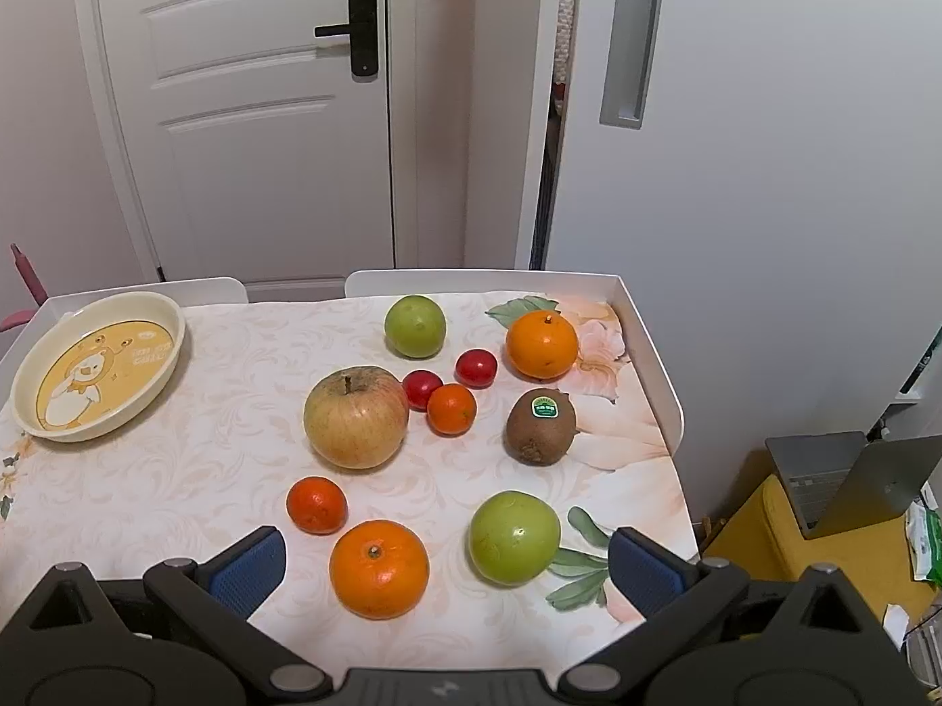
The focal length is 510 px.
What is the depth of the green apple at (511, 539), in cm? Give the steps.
Real size ≈ 5.5 cm
Endpoints: (491, 580), (533, 496)
Size in pixels = √((533 - 491)² + (580 - 496)²) = 94 px
Distance from the camera = focal length · real size / size in pixels = 510 · 5.5 / 94 = 29.8 cm
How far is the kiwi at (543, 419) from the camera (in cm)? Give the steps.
Real size ≈ 5.8 cm
Endpoints: (525, 462), (557, 390)
Size in pixels = √((557 - 525)² + (462 - 390)²) = 79 px
Distance from the camera = focal length · real size / size in pixels = 510 · 5.8 / 79 = 37.4 cm
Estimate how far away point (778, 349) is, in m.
0.656
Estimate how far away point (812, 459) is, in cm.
74.7
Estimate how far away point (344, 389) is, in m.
0.335
